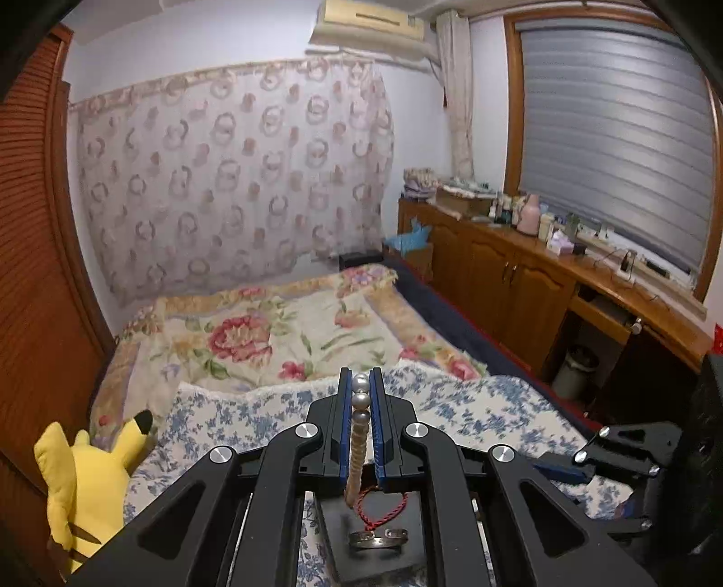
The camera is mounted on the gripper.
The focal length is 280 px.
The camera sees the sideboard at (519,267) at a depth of 129.6 cm.
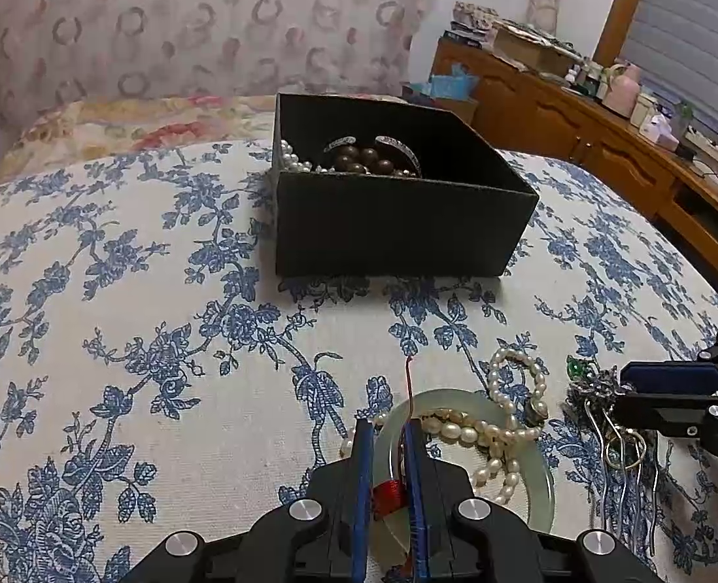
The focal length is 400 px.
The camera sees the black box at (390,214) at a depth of 18.1 cm.
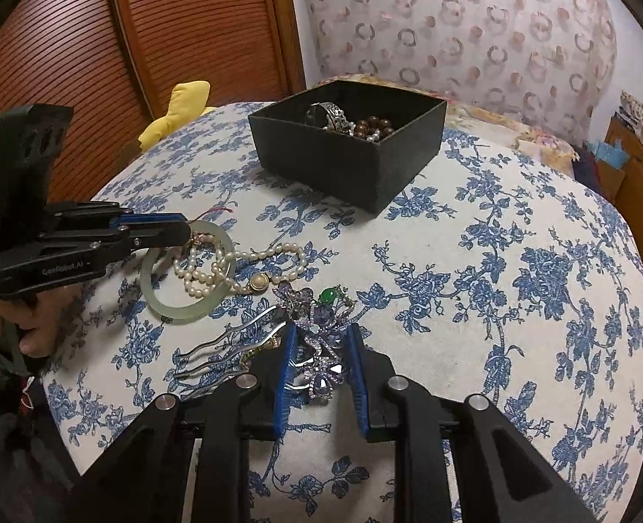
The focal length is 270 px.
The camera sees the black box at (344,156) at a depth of 16.2 cm.
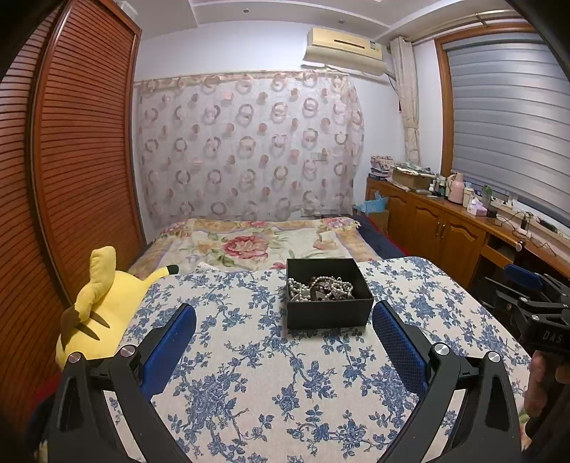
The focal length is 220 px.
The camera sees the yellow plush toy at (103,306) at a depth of 42.2 cm.
